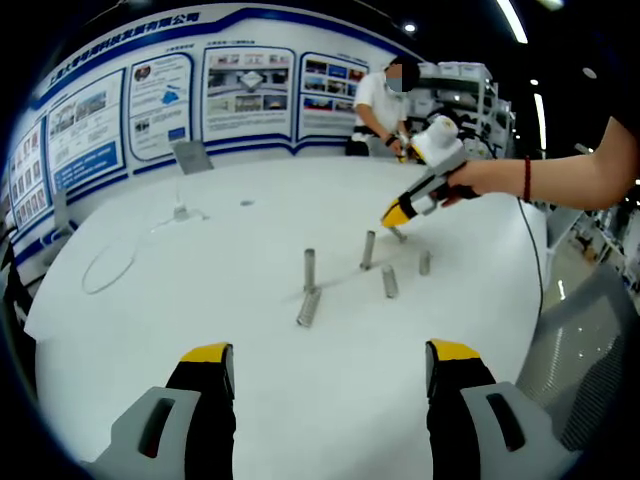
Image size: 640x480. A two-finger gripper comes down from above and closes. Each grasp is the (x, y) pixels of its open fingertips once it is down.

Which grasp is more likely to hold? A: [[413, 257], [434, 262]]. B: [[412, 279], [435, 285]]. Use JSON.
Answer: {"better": "A", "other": "misses"}

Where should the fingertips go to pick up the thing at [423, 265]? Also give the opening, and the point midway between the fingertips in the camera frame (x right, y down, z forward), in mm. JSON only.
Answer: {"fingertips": [[413, 260], [434, 265]], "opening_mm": 38, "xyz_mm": [158, 29, 314]}

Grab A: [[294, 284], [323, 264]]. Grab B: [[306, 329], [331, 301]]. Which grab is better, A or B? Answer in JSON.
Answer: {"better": "A", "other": "slips"}

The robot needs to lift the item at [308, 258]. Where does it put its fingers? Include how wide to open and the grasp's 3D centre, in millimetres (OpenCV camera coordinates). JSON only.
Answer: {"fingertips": [[291, 279], [327, 278]], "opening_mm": 41, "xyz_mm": [-18, 38, 235]}

